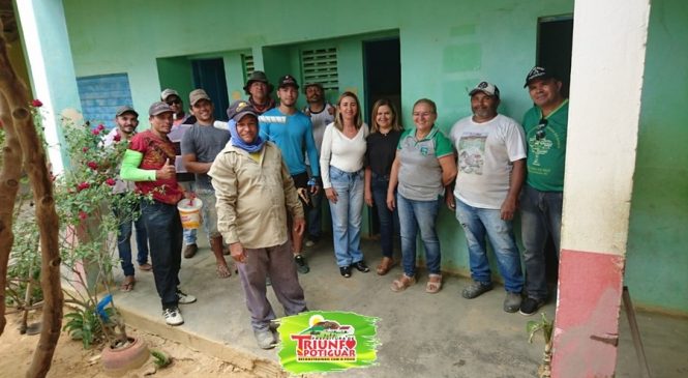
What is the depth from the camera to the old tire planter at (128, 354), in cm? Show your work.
Opposite edges: (101, 366), (148, 347)
Real span across the line of sight ≈ 38.1 cm
Span in pixels = √((148 − 101)² + (366 − 347)²) = 51 px
Focal length ≈ 440 px
Depth = focal length × real span ÷ span in pixels = 440 × 38.1 ÷ 51 = 328.7 cm
